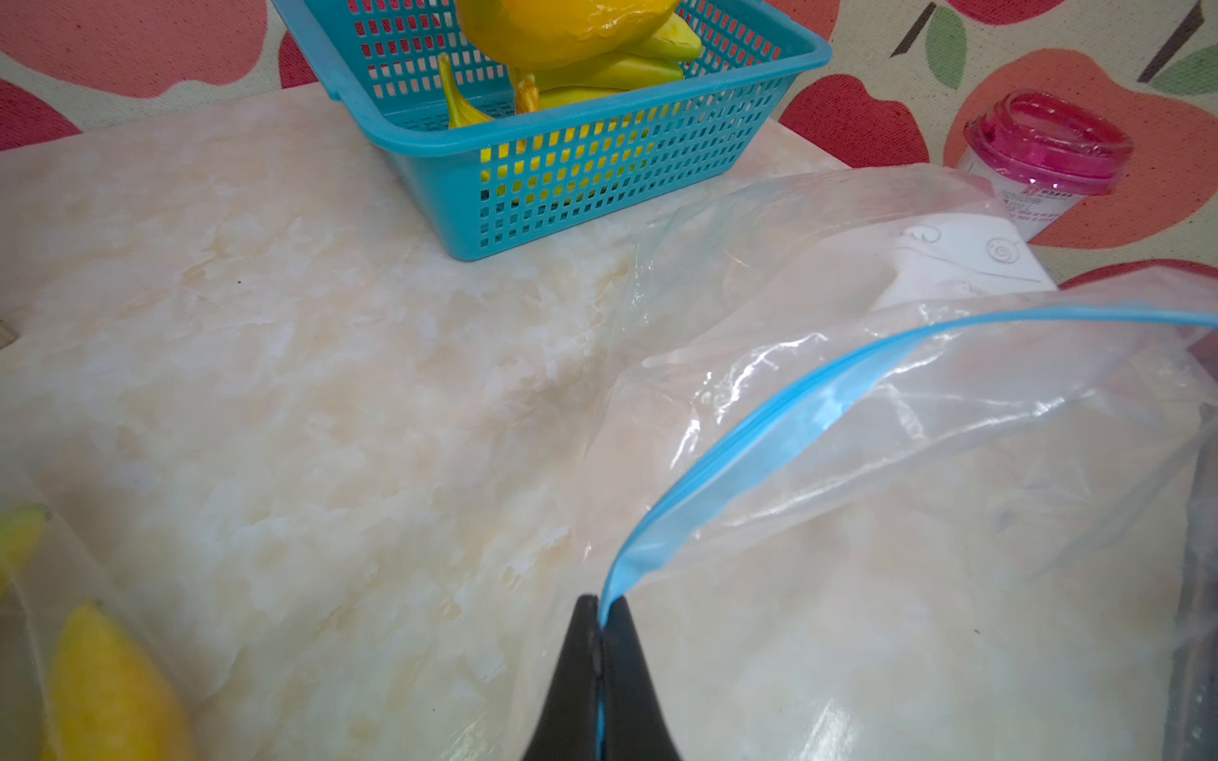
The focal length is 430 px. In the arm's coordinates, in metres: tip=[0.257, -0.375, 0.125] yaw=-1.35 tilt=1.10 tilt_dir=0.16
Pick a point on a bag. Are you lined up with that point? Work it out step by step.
Bag: pixel (958, 619)
Where the gripper would land if lowered straight down: (566, 658)
Gap right in the image ≈ 0.199 m
Gap up in the image ≈ 0.018 m
Image right, in the arm's axes = (cos(yaw), sin(yaw)) = (cos(-1.35), sin(-1.35)) = (0.219, -0.976)
Image up, in the arm's axes = (-sin(yaw), cos(yaw)) = (0.976, 0.219)
Move = gap right × image right + gap up × image up = 0.199 × (0.219, -0.976) + 0.018 × (0.976, 0.219) = (0.061, -0.190) m
New position = tip + move = (0.257, -0.375) + (0.061, -0.190) = (0.318, -0.565) m
Length of the move = √(0.061² + (-0.190)²) = 0.200 m
Lined up (within 0.02 m)? 0.200 ≥ 0.02, so no
